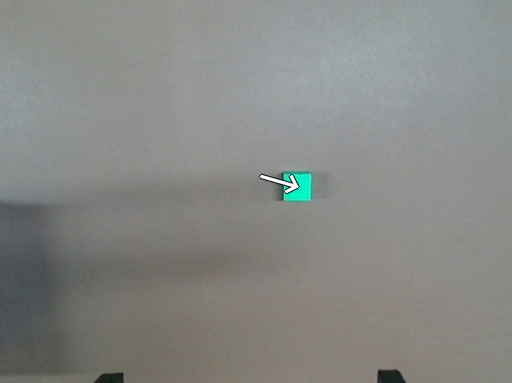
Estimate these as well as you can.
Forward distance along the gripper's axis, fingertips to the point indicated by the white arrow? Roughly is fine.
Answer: 41 centimeters.
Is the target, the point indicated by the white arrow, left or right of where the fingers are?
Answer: Right.
